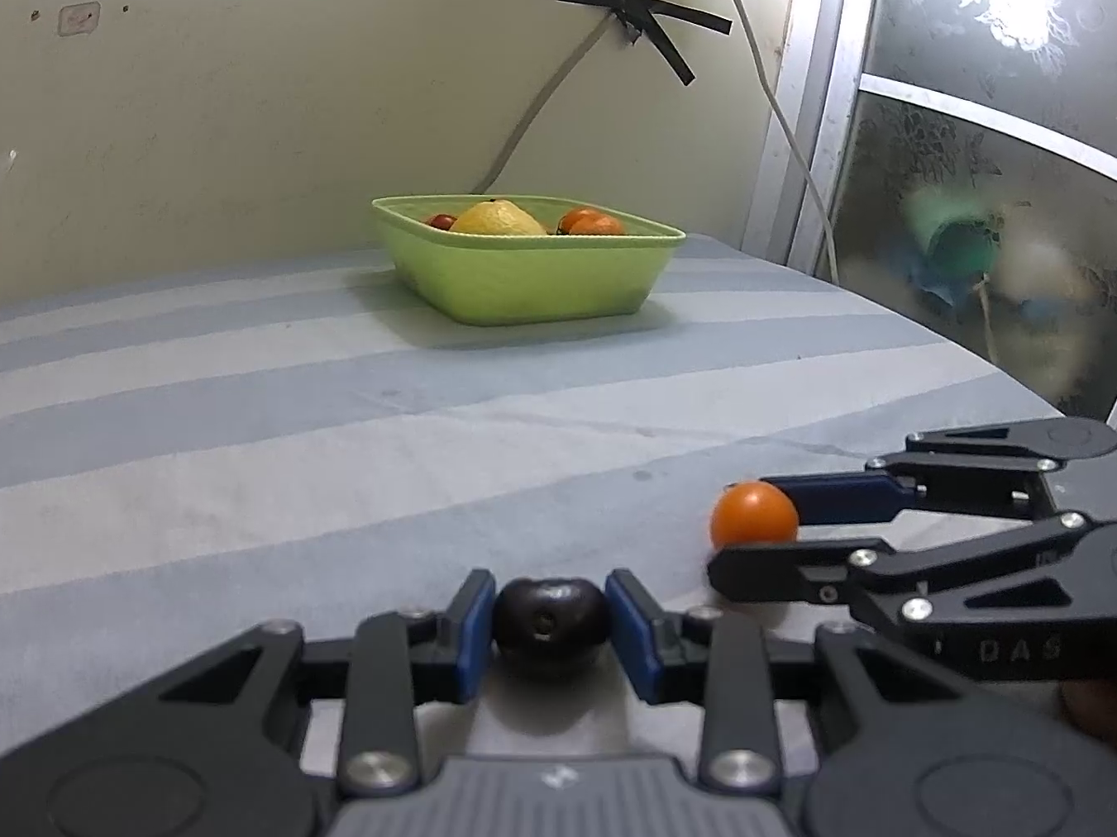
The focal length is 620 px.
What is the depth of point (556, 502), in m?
0.22
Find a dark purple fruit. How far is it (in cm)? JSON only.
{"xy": [550, 625], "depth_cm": 14.0}
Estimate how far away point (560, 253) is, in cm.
32.9
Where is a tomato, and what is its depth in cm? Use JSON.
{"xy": [754, 514], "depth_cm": 18.5}
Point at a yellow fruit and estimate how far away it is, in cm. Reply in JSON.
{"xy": [500, 219], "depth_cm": 34.3}
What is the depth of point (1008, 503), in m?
0.17
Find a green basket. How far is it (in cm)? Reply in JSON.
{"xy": [537, 281], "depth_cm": 33.9}
